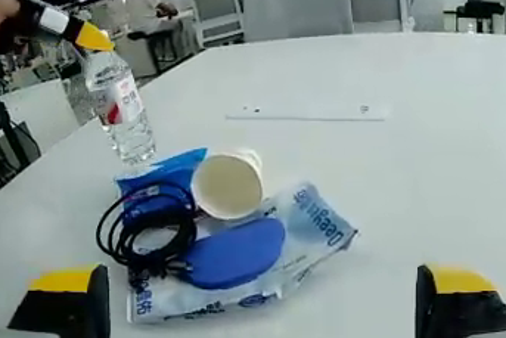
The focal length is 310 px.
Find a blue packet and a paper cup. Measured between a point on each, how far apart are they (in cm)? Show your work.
Blue packet: at (164, 177), depth ≈ 39.7 cm
Paper cup: at (227, 183), depth ≈ 33.3 cm
Difference in the image plane ≈ 9.0 cm
Depth difference = 39.7 - 33.3 = 6.4 cm
Distance = √(difference in the image plane² + depth difference²) = √(9.0² + 6.4²) = 11.0 cm
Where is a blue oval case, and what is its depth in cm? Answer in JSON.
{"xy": [233, 251], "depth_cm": 29.8}
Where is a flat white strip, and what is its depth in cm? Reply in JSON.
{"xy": [306, 111], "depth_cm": 57.8}
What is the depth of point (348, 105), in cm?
56.4
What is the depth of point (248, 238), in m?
0.311
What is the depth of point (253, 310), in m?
0.248
